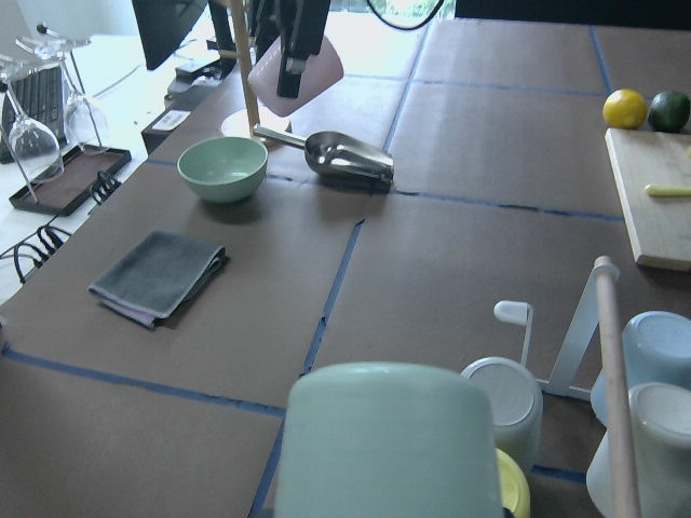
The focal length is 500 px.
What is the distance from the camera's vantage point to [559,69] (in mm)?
1096

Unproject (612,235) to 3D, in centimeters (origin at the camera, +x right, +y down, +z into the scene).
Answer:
(36.5, -3.6, 68.7)

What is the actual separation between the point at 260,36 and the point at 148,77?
2.858 feet

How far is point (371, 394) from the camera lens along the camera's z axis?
112 mm

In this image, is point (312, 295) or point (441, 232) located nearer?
point (312, 295)

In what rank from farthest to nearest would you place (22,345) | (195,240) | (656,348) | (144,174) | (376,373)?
(144,174) → (195,240) → (22,345) → (656,348) → (376,373)

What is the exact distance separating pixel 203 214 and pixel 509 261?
1.449 ft

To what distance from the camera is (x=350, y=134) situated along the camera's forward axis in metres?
0.918

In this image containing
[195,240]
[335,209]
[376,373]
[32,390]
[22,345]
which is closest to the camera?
[376,373]

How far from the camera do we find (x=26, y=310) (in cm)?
61.5

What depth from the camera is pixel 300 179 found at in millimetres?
810

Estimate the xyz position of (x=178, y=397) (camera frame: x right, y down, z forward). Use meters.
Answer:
(-0.173, 0.140, 0.519)

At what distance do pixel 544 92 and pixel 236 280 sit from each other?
754 mm

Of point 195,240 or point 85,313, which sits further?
point 195,240

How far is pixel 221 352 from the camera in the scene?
1.836 ft

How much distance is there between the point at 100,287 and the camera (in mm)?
623

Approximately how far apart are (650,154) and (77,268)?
87.0 centimetres

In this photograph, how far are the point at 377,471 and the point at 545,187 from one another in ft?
2.475

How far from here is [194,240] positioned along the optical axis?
681 mm

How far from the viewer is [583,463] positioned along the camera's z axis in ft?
1.487

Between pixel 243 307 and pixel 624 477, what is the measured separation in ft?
1.444

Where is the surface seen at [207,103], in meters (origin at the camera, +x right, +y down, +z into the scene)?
(-0.283, -0.325, 1.028)
